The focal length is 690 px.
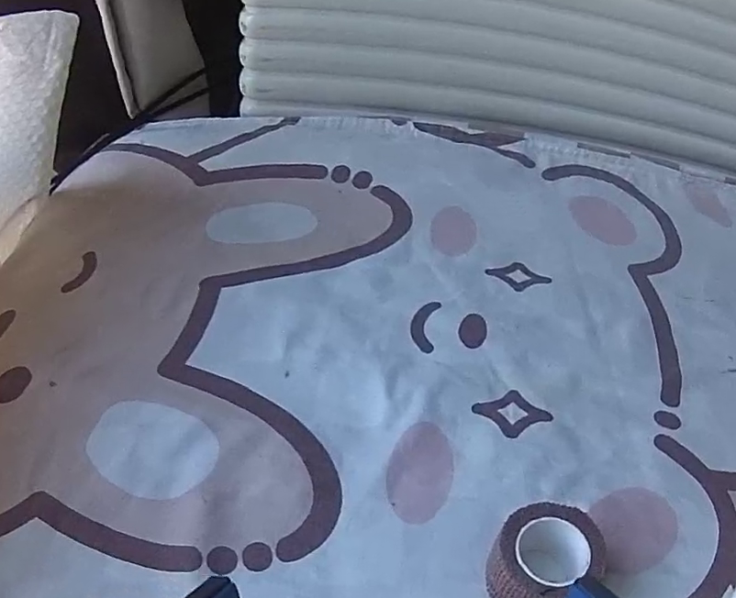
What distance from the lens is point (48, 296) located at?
366mm

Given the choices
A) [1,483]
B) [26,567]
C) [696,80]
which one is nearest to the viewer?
[26,567]

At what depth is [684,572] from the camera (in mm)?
255

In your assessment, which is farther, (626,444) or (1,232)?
(1,232)

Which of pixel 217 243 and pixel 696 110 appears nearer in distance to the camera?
pixel 217 243

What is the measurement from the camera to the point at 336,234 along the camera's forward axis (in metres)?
0.409

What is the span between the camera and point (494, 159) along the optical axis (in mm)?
470

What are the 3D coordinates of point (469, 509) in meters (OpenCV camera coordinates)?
(0.043, 0.088, 0.275)

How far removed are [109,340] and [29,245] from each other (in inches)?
4.79

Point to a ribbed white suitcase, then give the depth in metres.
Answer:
[535, 38], 0.453 metres

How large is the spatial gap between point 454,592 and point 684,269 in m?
0.278

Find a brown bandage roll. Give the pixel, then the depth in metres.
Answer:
(546,567), 0.236 metres

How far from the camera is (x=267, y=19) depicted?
454 millimetres

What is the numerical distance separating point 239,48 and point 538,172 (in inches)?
9.87

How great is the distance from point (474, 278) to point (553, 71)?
193 millimetres

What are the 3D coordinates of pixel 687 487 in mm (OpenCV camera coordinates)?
(151, 85, 288)

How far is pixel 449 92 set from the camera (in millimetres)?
490

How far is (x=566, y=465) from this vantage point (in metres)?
0.294

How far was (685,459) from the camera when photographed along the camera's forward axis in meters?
0.300
